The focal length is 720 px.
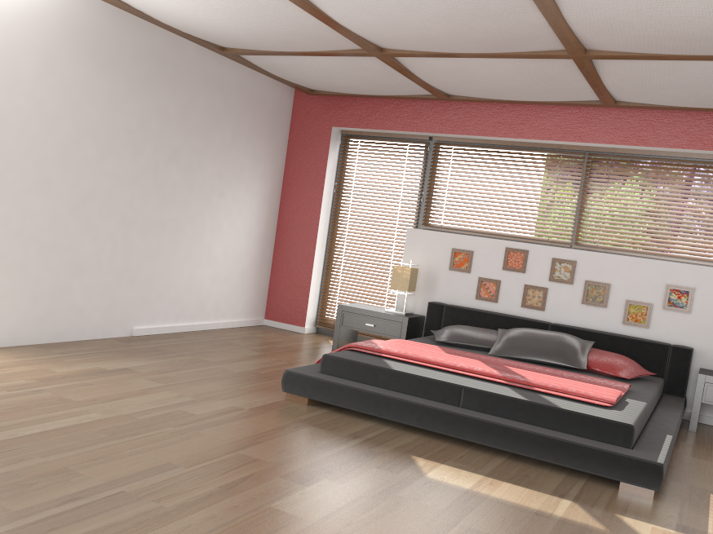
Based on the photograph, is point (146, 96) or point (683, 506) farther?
point (146, 96)

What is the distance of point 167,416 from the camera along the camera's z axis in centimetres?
374

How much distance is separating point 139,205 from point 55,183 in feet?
2.73

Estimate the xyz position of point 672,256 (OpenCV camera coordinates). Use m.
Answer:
(2.59, -0.09, 5.98)

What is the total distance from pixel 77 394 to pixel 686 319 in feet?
14.6

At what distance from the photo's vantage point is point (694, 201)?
5919mm

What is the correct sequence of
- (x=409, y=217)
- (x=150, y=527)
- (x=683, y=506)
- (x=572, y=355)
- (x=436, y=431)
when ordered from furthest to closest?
(x=409, y=217) → (x=572, y=355) → (x=436, y=431) → (x=683, y=506) → (x=150, y=527)

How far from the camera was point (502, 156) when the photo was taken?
6.65 metres

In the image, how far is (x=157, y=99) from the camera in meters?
5.74

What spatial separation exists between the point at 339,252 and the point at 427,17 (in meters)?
3.58

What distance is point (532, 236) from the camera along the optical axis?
6.57 m

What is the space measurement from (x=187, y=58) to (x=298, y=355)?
104 inches

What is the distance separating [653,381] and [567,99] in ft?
7.50

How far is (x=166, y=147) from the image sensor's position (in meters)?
5.91

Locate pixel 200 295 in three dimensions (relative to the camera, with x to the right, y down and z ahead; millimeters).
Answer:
(-1425, 261, 6569)

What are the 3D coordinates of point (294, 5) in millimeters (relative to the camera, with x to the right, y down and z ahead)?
(-372, -1558, 4335)

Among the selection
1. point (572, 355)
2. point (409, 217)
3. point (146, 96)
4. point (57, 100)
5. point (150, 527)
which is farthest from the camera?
point (409, 217)

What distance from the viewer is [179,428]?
3.56 m

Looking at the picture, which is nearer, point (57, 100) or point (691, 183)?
point (57, 100)

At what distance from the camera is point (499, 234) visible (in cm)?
663

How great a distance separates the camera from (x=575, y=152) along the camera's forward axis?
6.39 meters

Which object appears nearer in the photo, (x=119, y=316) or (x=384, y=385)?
(x=384, y=385)

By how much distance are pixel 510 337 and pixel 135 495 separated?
11.5ft
